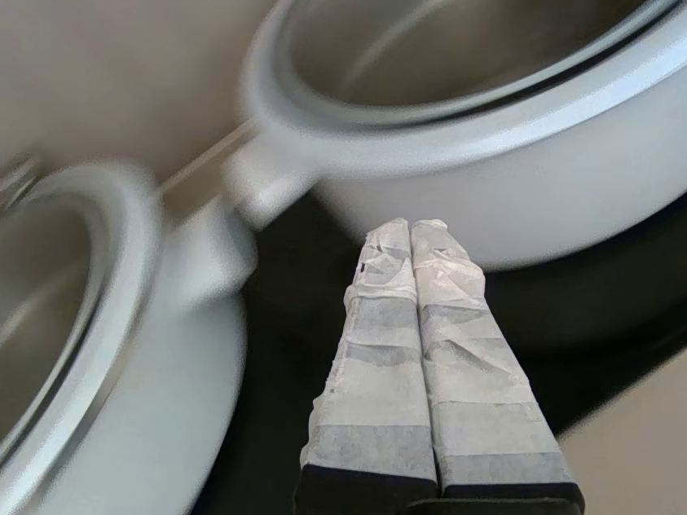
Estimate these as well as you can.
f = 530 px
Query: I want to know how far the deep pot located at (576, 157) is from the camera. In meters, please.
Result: 0.247
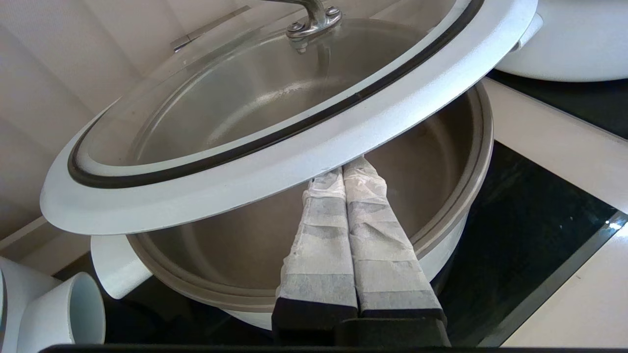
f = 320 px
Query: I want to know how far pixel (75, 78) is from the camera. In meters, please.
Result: 0.365
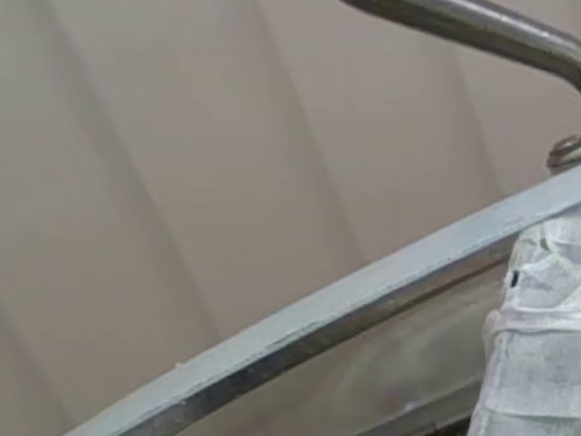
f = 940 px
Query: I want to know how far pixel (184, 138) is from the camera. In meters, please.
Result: 0.426
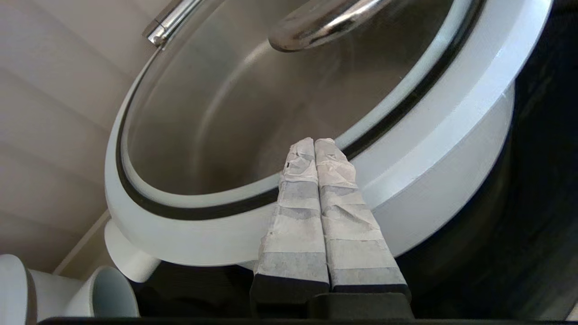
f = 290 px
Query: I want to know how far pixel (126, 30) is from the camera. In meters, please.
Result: 0.360
